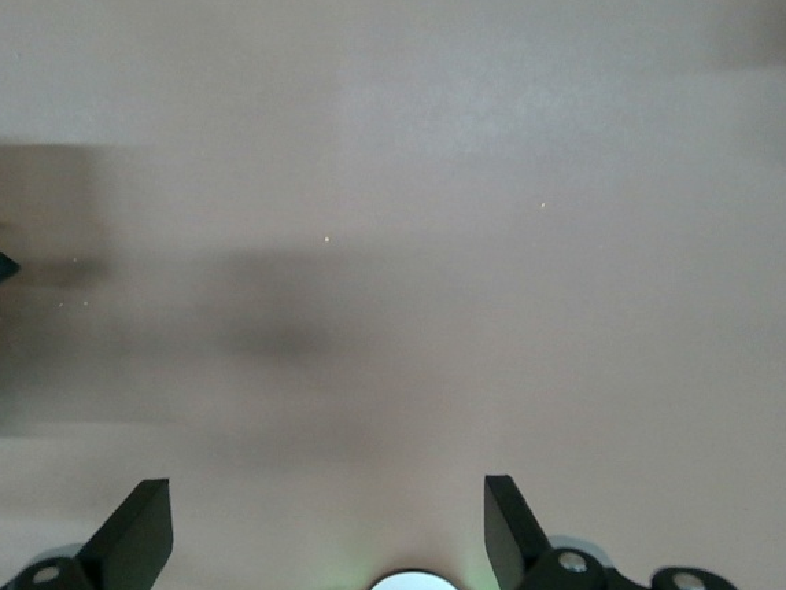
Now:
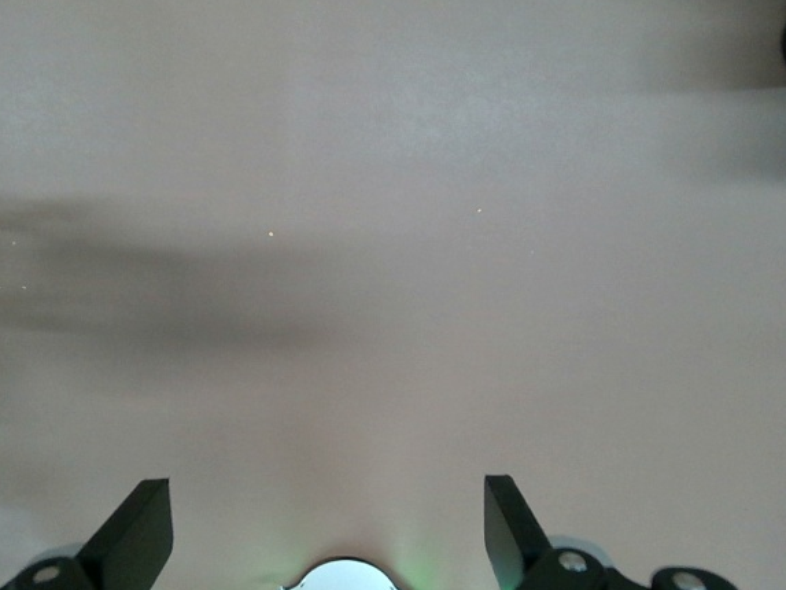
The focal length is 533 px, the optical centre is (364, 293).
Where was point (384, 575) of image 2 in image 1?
[453, 587]
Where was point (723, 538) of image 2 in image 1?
out of view
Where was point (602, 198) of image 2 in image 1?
[676, 185]
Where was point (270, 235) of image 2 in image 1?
[326, 240]
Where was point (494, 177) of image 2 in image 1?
[558, 169]
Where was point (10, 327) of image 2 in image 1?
[73, 342]
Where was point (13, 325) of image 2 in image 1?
[76, 341]
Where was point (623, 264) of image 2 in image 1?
[701, 254]
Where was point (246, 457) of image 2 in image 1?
[308, 467]
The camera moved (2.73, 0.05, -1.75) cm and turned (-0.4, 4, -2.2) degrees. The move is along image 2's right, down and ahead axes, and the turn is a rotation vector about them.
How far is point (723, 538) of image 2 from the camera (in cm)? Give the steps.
Same point in image 1: out of view, so can't triangulate
Estimated depth: about 72.9 cm
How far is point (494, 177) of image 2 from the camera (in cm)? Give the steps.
Same point in image 1: (558, 169)
Lens distortion: small
Corrected for the turn = (558, 169) rotated by (0.4, -4, 2.2) degrees = (522, 175)
Shift in x = 522 - 494 = 28 px
Pixels from centre = 522 - 364 = 158 px
Depth = (focal length * move right - pixels from centre * move ahead) / shift = (533 * 2.73 - 158 * (-1.75)) / 28 = (1455.09 - (-276.5)) / 28 = 1731.59 / 28 = 61.8 cm
